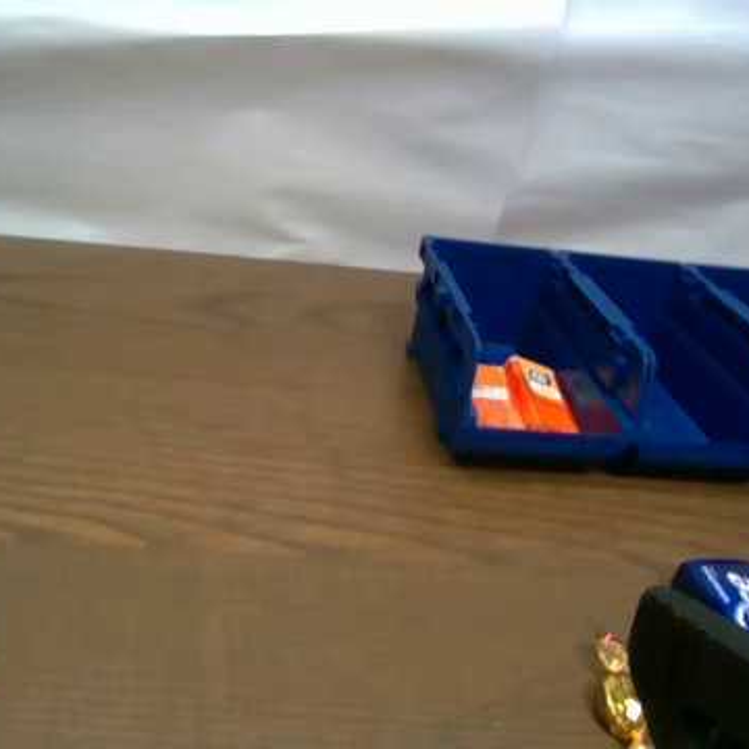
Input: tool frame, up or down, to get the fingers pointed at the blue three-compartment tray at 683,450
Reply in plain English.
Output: Go down.
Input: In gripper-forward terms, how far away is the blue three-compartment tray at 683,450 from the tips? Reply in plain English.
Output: That'd be 27.0 cm.
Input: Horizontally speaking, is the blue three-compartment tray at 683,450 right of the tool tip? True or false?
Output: true
